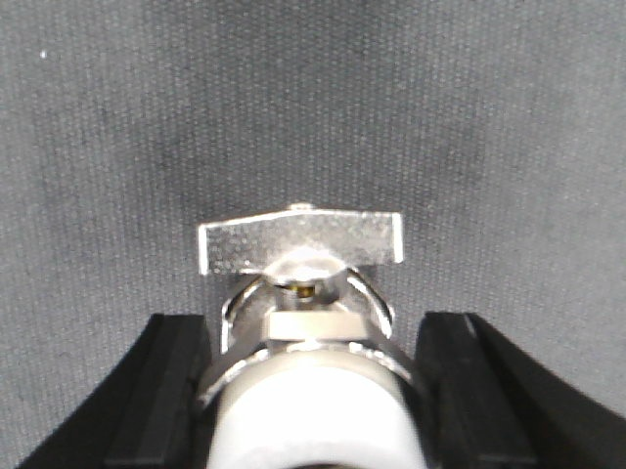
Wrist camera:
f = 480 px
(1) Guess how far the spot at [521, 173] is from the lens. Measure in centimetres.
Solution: 16.8 cm
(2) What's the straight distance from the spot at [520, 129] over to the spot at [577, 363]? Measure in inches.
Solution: 3.7 in
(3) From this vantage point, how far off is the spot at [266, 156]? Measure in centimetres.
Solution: 16.3 cm
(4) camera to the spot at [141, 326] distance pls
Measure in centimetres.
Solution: 17.5 cm
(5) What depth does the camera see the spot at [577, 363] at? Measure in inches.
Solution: 7.4 in
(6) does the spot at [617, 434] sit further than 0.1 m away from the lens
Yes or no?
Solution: No
